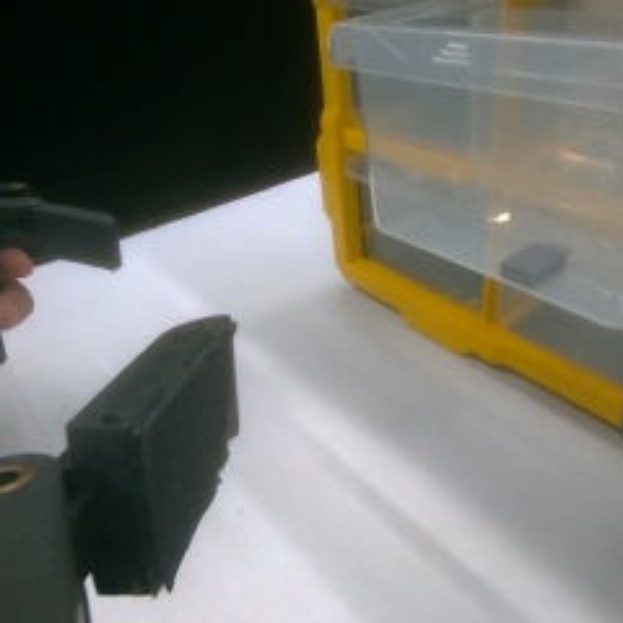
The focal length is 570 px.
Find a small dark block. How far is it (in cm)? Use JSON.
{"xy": [536, 263], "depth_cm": 18.6}
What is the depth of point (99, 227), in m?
0.251
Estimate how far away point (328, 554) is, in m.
0.244
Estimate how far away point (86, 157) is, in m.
0.500
